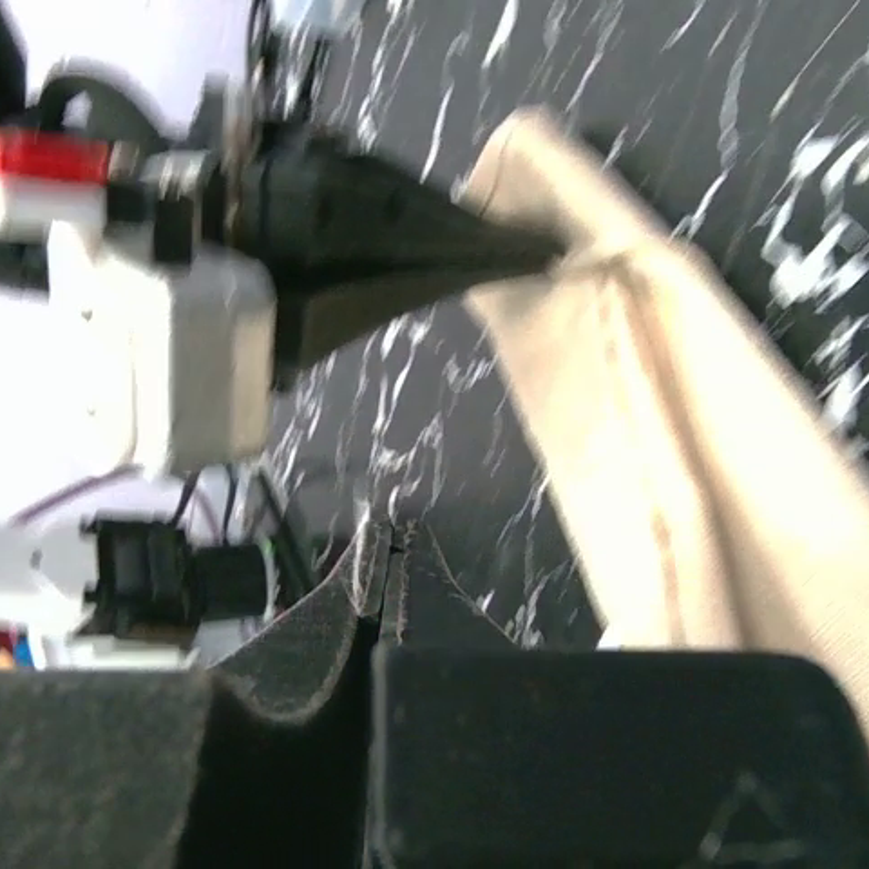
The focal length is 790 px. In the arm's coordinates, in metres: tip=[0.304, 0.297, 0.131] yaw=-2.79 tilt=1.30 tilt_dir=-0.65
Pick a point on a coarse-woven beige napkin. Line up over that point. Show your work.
Coarse-woven beige napkin: at (750, 544)
Going straight down, the gripper lands at: (760, 523)
Error right in the image ≈ -0.003 m
Error up in the image ≈ -0.006 m
Image right, in the arm's axes = (cos(yaw), sin(yaw)) = (cos(-2.79), sin(-2.79)) = (-0.939, -0.344)
Image up, in the arm's axes = (-sin(yaw), cos(yaw)) = (0.344, -0.939)
Move = error right * image right + error up * image up = -0.003 * (-0.939, -0.344) + (-0.006) * (0.344, -0.939) = (0.001, 0.007) m
New position = tip + move = (0.304, 0.297) + (0.001, 0.007) = (0.305, 0.304) m
Distance to move = sqrt(0.001^2 + 0.007^2) = 0.007 m
Lined up before the move (within 0.02 m)? 0.007 < 0.02, so yes
